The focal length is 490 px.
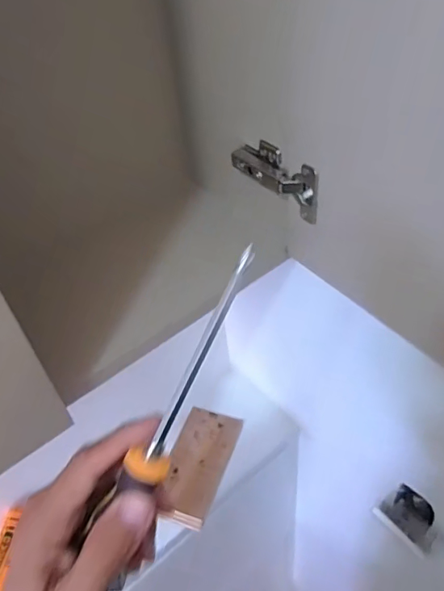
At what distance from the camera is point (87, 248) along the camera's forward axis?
1.756 feet

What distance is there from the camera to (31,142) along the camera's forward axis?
0.449 metres

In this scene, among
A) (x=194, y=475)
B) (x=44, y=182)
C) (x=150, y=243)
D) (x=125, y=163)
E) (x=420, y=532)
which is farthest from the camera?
(x=194, y=475)

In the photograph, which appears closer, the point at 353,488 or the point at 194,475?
the point at 194,475

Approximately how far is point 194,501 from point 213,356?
9.78 inches

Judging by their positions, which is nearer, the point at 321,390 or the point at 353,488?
the point at 321,390

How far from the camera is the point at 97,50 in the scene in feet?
1.563

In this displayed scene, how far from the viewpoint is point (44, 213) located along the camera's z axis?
478mm

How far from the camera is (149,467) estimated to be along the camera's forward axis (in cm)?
27.9

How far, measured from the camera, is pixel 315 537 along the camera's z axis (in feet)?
3.555

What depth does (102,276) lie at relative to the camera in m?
0.560

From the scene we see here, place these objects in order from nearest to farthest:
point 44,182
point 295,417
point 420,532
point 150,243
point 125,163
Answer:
1. point 44,182
2. point 125,163
3. point 150,243
4. point 420,532
5. point 295,417

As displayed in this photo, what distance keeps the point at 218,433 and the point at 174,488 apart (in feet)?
0.378

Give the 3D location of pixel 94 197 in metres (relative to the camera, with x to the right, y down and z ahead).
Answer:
(-0.135, -0.104, 0.524)

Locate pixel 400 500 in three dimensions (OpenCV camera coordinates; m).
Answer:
(0.260, 0.299, 0.710)

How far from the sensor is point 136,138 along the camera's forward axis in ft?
1.778

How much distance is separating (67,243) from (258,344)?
390mm

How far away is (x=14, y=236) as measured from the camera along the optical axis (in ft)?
1.491

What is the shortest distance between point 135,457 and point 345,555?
921 mm

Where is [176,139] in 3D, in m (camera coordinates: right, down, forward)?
(-0.053, -0.183, 0.579)

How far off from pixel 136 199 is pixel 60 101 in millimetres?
137

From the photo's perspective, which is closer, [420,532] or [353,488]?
[420,532]

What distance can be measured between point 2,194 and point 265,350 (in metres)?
0.490
